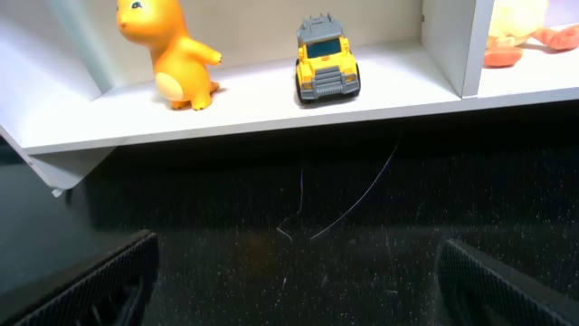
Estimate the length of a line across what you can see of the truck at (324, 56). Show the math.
Real size ~ 5.4 cm
Edge pixels: (296, 61), (352, 53)
Size in the image = sqrt((352 - 296)**2 + (61 - 53)**2) = 57 px
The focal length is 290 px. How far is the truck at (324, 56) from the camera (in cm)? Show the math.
Depth = focal length * real size / size in the image = 290 * 5.4 / 57 = 27.5 cm
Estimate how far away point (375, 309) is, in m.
0.217
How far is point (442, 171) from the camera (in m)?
0.318
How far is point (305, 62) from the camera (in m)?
0.284
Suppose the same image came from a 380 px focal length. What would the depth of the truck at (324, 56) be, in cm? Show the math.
Depth = focal length * real size / size in the image = 380 * 5.4 / 57 = 36.0 cm
